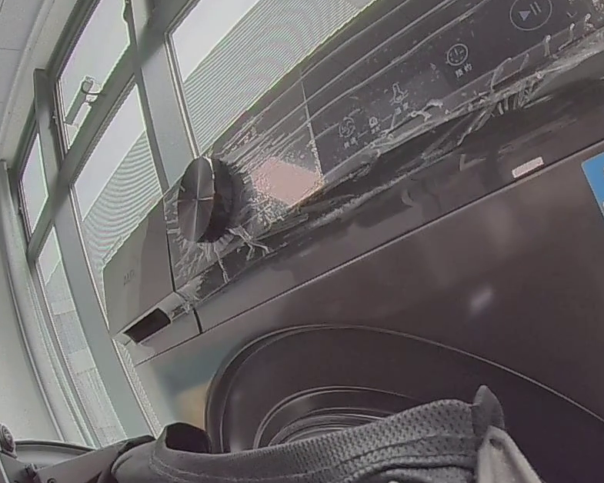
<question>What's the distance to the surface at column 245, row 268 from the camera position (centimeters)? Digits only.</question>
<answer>28.0</answer>
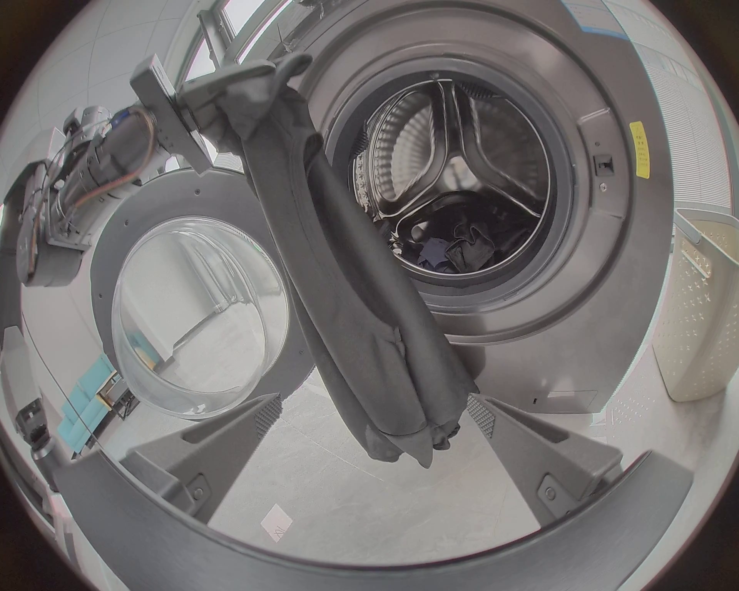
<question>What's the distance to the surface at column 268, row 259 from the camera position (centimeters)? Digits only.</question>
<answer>28.2</answer>
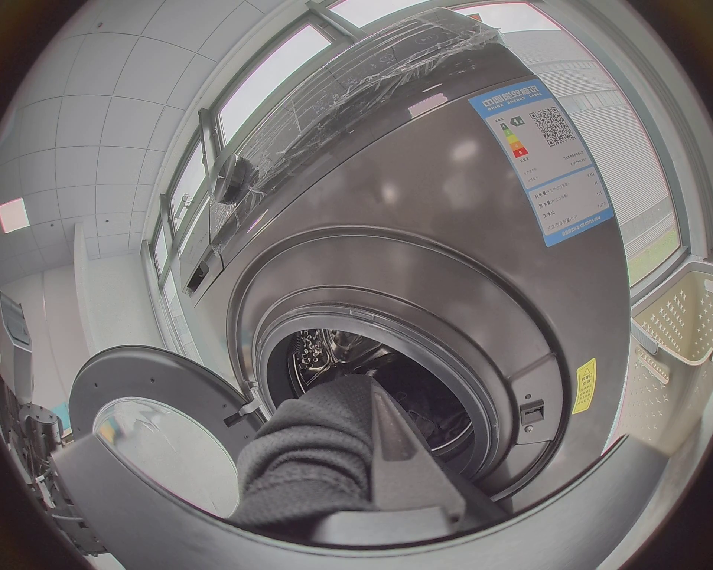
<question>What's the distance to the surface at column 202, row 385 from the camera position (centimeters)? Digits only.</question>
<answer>23.3</answer>
